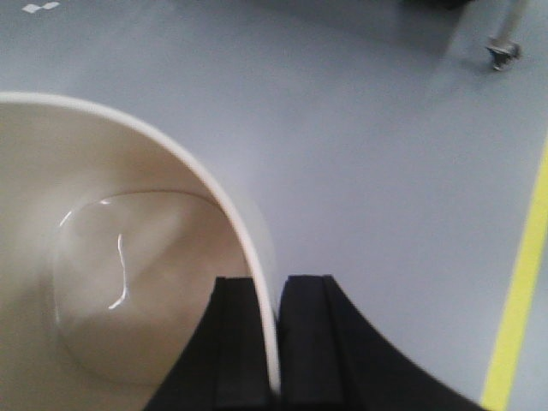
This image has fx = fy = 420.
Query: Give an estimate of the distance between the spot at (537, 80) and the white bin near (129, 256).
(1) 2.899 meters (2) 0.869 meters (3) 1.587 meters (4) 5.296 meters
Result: 3
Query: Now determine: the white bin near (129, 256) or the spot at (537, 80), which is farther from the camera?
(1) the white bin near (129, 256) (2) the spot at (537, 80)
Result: 2
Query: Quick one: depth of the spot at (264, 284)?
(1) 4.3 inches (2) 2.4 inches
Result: 1
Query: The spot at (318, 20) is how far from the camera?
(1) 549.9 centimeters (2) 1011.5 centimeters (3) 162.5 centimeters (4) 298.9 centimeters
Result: 3
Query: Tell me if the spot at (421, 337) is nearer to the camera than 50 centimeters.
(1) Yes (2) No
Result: 2
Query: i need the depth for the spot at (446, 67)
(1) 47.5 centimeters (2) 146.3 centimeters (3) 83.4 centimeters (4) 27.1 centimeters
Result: 2
